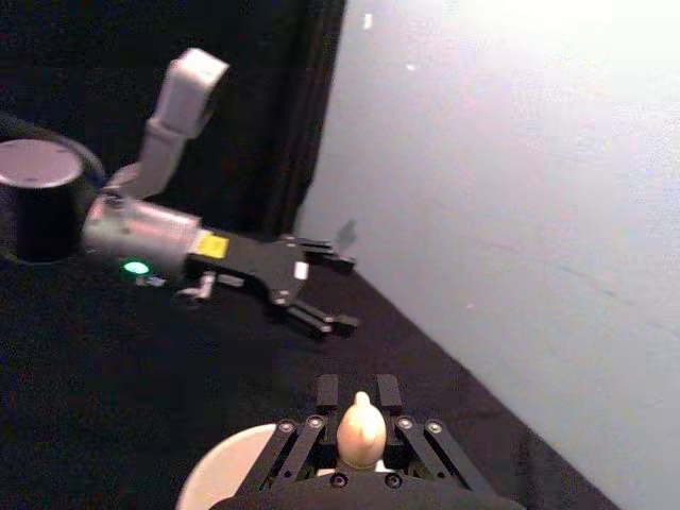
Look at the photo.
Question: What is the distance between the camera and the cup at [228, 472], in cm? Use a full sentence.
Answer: The cup at [228, 472] is at a depth of 24.9 centimetres.

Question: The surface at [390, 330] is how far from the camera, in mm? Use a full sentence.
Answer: Relative to the camera, the surface at [390, 330] sits at a depth of 601 millimetres.

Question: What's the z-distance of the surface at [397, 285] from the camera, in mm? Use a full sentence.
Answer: Measured from the camera, the surface at [397, 285] is 697 millimetres away.

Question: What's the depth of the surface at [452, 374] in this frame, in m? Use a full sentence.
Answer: The camera is separated from the surface at [452, 374] by 0.530 metres.

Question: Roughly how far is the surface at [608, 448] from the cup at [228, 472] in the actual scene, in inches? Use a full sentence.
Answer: The real-world distance between the surface at [608, 448] and the cup at [228, 472] is approximately 14.7 inches.

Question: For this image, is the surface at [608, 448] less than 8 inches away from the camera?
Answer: No

